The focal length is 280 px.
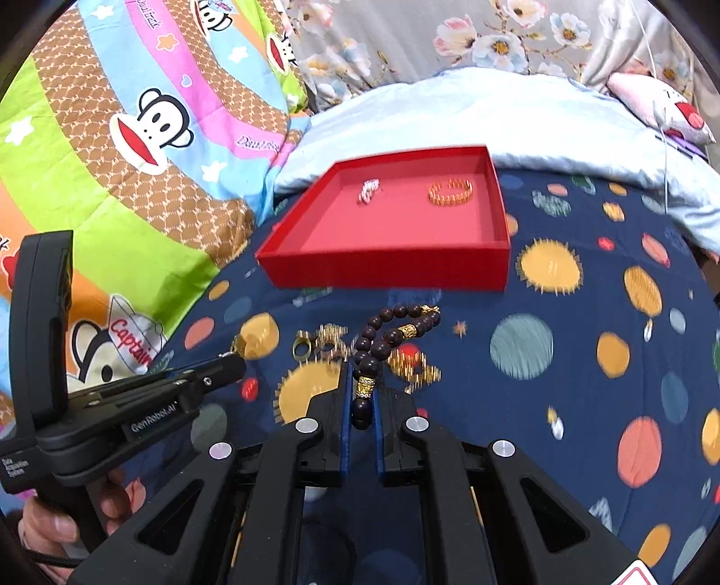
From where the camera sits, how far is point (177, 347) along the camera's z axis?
11.67 inches

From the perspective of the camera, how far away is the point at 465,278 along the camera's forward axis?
21.5cm

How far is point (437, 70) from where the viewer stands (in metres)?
0.790

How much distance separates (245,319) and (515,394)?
26.9cm

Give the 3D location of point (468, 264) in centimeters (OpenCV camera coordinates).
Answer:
(8.2, -2.9, 20.4)

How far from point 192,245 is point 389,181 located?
1.076 ft

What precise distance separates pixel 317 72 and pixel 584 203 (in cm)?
112.9

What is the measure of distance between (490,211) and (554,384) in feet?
0.702

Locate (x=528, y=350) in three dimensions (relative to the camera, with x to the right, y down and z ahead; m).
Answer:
(0.121, 0.034, 0.173)

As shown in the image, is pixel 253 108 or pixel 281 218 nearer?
pixel 281 218

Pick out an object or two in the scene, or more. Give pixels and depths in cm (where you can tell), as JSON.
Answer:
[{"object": "pale blue pillow", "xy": [495, 117], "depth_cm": 44.0}, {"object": "red tray", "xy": [387, 270], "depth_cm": 23.4}, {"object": "gold bangle", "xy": [450, 191]}, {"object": "dark bead bracelet", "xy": [392, 335]}, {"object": "cartoon monkey quilt", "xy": [113, 158]}, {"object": "small pale ornament", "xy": [368, 190], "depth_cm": 38.6}]

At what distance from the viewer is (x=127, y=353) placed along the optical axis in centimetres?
27.6

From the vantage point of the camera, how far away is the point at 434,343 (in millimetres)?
205

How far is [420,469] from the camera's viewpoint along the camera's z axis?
0.212 ft

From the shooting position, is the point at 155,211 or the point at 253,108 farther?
the point at 253,108

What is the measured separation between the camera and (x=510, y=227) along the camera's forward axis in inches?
10.35

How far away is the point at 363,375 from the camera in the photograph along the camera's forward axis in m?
0.114

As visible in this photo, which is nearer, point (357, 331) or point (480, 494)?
point (480, 494)
